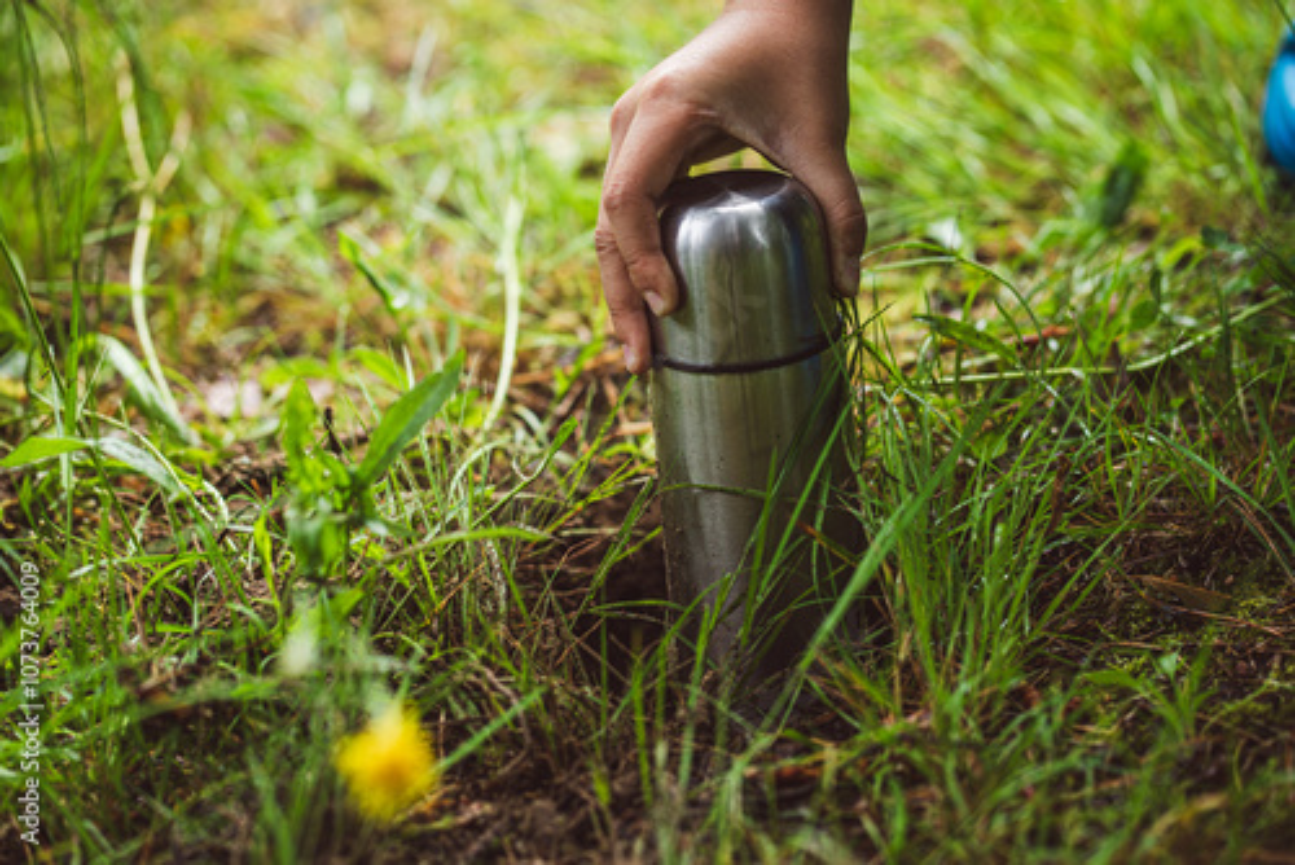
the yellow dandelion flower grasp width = 3 centimeters
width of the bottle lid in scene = 7 centimeters
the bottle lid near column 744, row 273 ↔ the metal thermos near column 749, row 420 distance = 5 centimeters
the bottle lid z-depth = 57 centimeters
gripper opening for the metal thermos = 7 centimeters
